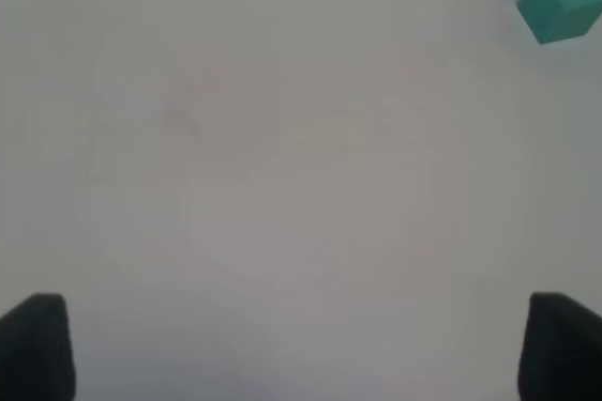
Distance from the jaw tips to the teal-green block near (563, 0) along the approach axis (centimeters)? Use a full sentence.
The axial distance from the jaws to the teal-green block near (563, 0) is 34.8 centimeters.
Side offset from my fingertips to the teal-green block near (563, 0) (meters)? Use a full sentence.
The sideways correction needed to align the end effector with the teal-green block near (563, 0) is 0.188 meters to the right.
